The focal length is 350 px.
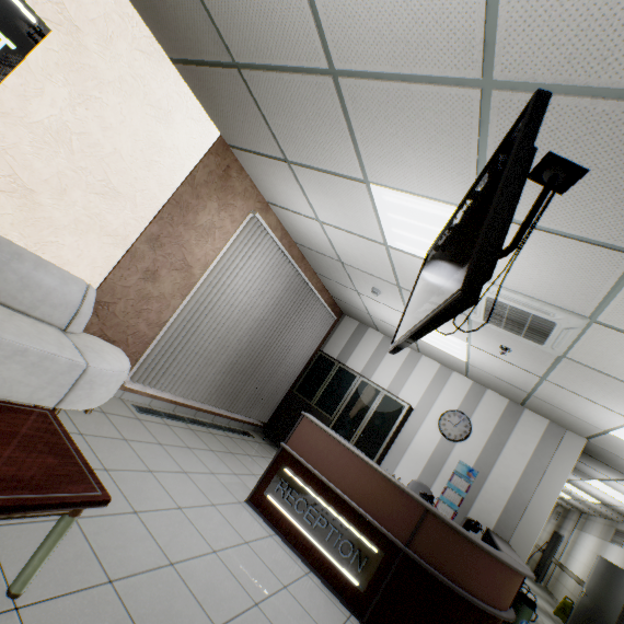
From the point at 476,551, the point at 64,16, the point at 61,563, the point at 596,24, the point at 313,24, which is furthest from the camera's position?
the point at 476,551

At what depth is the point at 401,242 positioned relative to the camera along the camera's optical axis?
3745mm

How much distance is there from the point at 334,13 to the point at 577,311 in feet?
9.45

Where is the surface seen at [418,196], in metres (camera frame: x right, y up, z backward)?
(0.89, 0.96, -2.93)

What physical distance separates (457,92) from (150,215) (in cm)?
319

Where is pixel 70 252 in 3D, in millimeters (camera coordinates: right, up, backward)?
(-2343, 578, -3380)

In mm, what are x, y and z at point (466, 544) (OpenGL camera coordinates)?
(1420, -2134, -3213)

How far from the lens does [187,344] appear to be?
16.0ft

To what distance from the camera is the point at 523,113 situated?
137cm

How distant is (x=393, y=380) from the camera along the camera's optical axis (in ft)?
24.1

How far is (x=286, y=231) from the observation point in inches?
222

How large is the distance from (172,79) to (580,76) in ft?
11.2

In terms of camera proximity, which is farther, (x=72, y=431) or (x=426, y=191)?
(x=72, y=431)

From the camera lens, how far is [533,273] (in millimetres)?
2891

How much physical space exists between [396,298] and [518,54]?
3.83 metres

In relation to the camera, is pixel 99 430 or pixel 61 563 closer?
pixel 61 563

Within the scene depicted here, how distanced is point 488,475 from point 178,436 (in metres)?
5.19

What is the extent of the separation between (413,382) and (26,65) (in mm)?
7030

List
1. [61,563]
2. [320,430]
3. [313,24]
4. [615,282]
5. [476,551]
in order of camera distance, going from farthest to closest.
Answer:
[320,430], [476,551], [615,282], [313,24], [61,563]

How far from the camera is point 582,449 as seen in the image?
6407 millimetres

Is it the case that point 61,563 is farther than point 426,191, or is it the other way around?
point 426,191

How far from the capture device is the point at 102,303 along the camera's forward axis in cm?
380

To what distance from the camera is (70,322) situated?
337 centimetres
